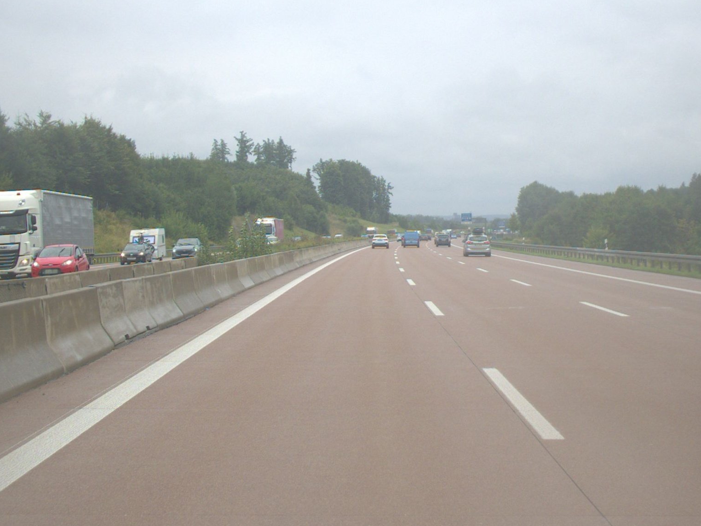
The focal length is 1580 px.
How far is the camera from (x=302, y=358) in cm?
1869

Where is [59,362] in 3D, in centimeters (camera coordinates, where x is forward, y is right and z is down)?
(1605, -296, 100)

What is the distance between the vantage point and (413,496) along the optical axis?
9051 mm

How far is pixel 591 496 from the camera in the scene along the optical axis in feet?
29.7

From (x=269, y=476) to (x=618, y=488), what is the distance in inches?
85.4

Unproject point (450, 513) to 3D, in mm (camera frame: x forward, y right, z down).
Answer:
(8700, 550, 1372)

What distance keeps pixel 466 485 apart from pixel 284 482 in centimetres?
111

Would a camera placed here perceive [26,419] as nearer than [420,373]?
Yes

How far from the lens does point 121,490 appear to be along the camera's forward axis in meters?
9.32

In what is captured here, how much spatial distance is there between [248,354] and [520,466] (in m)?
9.34

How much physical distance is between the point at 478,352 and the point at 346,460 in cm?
938

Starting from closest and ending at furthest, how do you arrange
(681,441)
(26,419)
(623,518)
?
(623,518) → (681,441) → (26,419)

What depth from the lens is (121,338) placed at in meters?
20.0

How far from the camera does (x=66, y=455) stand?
10.7 metres

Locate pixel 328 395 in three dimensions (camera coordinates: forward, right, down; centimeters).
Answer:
(1463, -20, 122)

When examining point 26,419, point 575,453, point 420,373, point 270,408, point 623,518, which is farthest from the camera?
point 420,373

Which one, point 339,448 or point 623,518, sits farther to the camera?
point 339,448

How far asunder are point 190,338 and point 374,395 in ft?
26.1

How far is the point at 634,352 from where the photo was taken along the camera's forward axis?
19.8 meters

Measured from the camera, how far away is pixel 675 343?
21632 mm

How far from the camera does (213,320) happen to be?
26.4 meters

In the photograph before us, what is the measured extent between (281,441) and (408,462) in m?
1.41

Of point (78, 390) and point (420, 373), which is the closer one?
point (78, 390)
